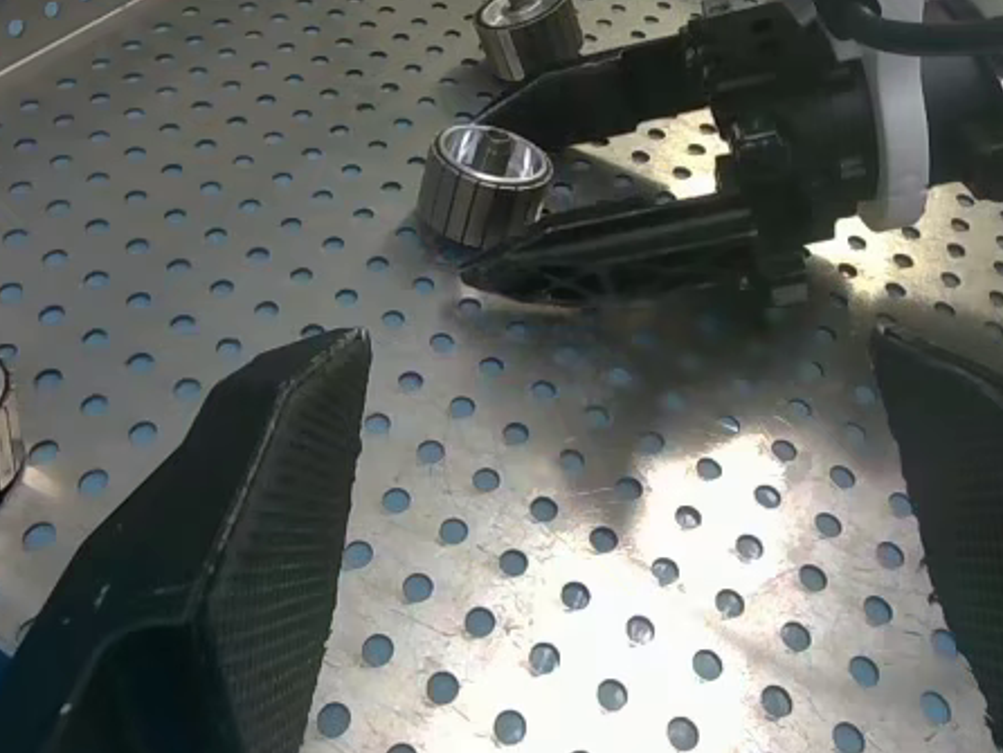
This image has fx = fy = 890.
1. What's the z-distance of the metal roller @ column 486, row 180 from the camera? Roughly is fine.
23 centimetres
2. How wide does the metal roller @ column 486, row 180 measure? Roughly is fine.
3 centimetres
